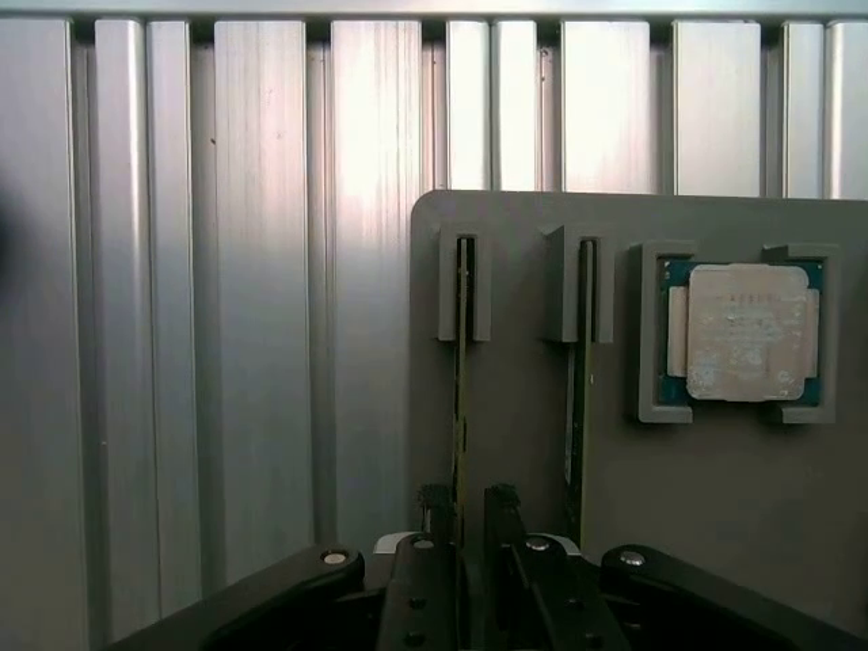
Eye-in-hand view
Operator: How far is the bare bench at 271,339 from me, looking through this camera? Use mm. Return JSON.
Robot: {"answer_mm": 184}
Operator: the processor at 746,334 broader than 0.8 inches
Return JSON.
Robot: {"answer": true}
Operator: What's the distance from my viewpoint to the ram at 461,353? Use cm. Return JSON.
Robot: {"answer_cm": 15.7}
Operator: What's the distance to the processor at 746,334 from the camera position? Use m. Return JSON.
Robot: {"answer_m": 0.166}
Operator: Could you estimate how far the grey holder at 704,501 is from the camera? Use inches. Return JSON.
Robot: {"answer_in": 7.1}
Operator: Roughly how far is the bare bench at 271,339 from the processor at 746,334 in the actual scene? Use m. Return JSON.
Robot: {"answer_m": 0.155}
